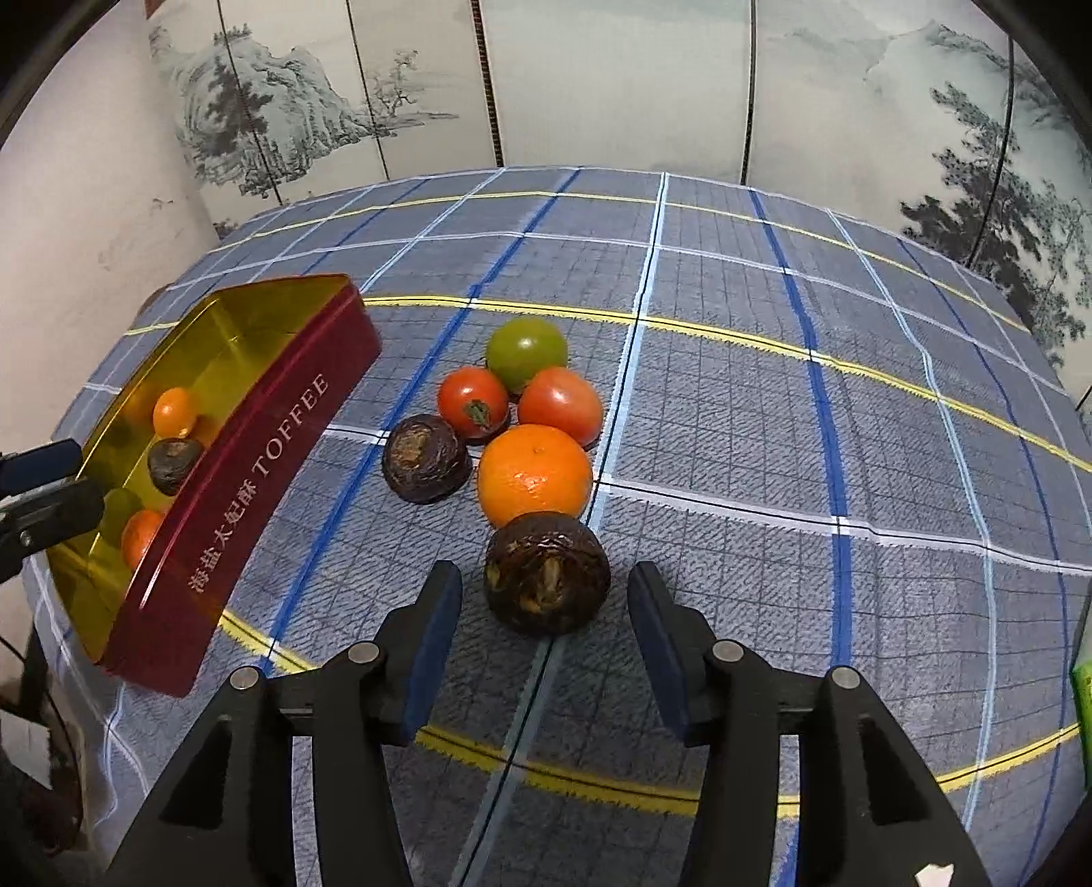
[request] Applying a synthetic depth-of-field filter focused right near the lens, which would lose less detail, the dark wrinkled fruit @ (547,568) or the green tomato @ (525,346)?
[reply] the dark wrinkled fruit
[request] To touch the green tomato @ (525,346), would the camera have to travel farther than the dark wrinkled fruit @ (547,568) is from it?
[reply] yes
